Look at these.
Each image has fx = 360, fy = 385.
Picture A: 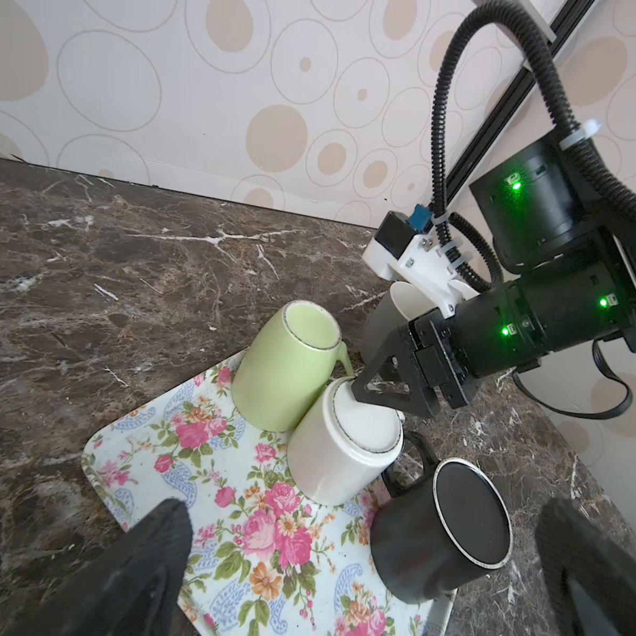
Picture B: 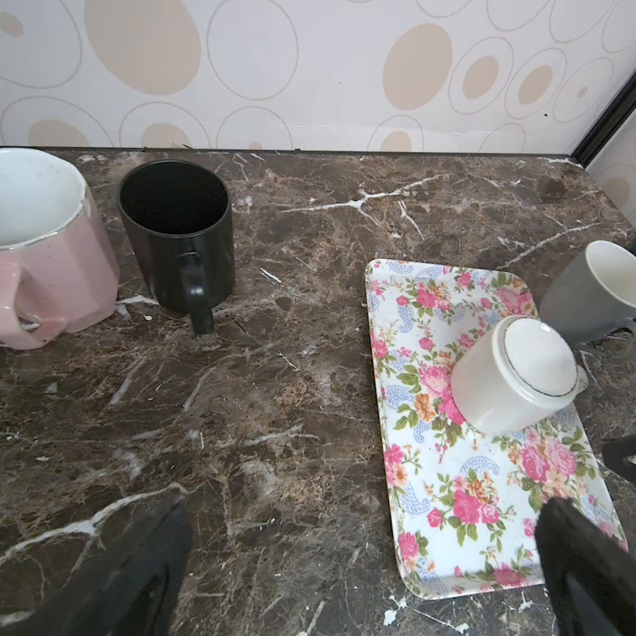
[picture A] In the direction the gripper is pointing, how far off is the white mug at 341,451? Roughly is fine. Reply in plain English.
Ignoring sideways offset, the white mug at 341,451 is ahead of the fingertips along the gripper's pointing direction by 146 mm.

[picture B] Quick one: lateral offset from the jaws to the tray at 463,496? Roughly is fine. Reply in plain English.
The lateral offset of the tray at 463,496 from the gripper fingertips is 90 mm right.

